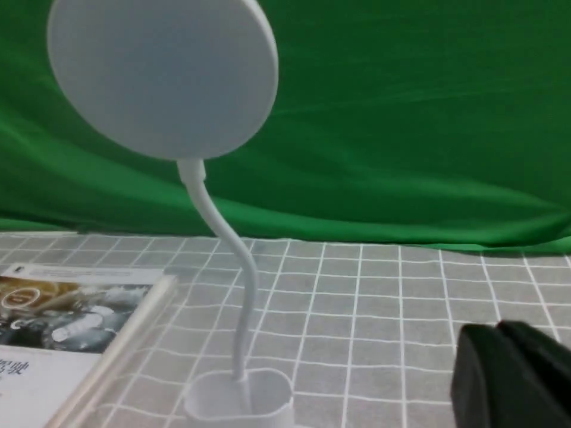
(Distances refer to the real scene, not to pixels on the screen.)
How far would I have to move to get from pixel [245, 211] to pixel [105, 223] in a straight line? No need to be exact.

~21 cm

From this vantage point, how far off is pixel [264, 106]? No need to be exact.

~25 cm

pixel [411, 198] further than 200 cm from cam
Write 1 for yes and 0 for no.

0

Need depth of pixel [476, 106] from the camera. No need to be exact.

~59 cm

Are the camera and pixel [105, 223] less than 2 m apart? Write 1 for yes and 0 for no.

1

